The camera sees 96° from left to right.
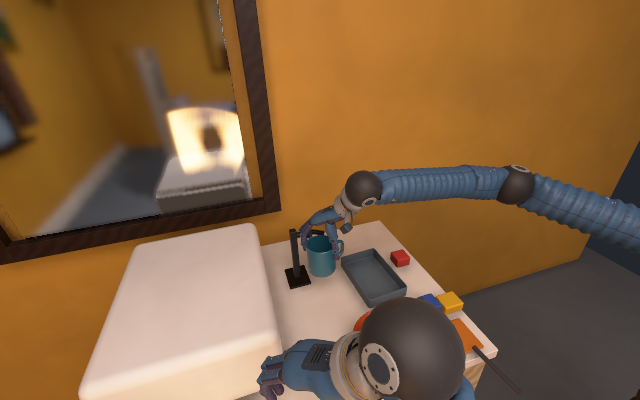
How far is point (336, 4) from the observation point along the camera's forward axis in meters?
0.915

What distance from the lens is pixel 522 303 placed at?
1.851 m

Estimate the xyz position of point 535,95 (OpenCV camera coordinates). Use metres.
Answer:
(0.993, -0.481, 1.330)

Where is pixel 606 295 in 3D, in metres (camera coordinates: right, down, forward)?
(1.865, 0.622, 1.879)

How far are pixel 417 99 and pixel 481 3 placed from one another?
38.7 centimetres

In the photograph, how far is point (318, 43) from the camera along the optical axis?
951 millimetres

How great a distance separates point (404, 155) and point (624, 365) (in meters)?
1.612

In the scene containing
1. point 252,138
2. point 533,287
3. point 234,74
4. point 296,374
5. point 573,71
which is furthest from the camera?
point 533,287

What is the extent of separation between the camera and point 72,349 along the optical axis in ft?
3.946

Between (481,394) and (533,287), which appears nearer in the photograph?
(481,394)

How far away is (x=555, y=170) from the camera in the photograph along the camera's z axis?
162.2 centimetres

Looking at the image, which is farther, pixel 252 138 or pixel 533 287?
pixel 533 287

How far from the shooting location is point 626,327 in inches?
65.99

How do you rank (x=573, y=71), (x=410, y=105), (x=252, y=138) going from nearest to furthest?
(x=252, y=138), (x=410, y=105), (x=573, y=71)

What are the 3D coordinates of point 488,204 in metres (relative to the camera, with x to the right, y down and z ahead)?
(0.923, 0.025, 1.582)

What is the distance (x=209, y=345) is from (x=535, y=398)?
1627 millimetres

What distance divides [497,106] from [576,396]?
142.2cm

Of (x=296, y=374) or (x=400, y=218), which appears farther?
(x=400, y=218)

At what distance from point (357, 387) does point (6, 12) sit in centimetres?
106.8

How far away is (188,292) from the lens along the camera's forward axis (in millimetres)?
675

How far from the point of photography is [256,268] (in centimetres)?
73.8

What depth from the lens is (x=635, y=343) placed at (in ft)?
5.217

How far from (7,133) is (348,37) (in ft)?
3.374
